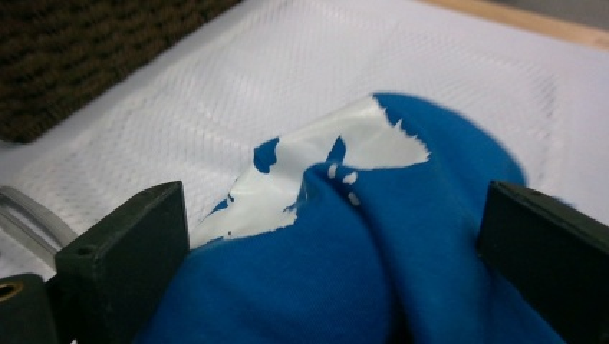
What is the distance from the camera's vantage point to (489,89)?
247 mm

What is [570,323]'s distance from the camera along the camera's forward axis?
65 mm

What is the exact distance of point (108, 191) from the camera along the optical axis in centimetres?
18.2

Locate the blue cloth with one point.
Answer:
(401, 237)

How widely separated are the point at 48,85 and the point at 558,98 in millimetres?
366

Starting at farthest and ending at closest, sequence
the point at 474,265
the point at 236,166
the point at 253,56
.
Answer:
the point at 253,56 → the point at 236,166 → the point at 474,265

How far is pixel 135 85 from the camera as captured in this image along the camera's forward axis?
24.0cm

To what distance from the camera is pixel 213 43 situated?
0.274 meters

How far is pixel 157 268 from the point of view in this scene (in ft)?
0.248

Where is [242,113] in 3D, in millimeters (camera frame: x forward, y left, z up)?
(222, 44, 41)

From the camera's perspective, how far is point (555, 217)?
6.9cm

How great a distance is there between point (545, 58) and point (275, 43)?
240 millimetres

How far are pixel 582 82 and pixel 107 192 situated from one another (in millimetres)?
363

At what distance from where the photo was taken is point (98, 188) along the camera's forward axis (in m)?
0.184

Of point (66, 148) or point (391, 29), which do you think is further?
point (391, 29)

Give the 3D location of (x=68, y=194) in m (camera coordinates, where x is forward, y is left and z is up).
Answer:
(0.180, 0.137, -0.013)

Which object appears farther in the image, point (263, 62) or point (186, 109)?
point (263, 62)

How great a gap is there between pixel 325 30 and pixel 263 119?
130 millimetres
